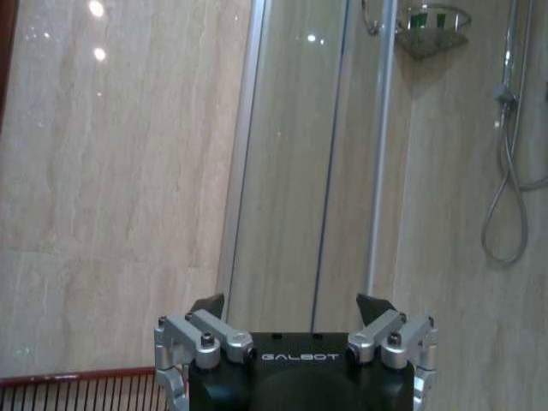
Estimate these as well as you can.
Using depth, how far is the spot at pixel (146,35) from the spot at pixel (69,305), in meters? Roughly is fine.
0.53 meters

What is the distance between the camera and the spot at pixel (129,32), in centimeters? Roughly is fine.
69 centimeters

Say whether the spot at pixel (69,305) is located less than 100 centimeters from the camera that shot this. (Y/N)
Y

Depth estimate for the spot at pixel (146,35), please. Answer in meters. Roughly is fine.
0.71 meters

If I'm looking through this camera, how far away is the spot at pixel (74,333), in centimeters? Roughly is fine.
65 centimeters

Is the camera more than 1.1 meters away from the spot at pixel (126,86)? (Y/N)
N

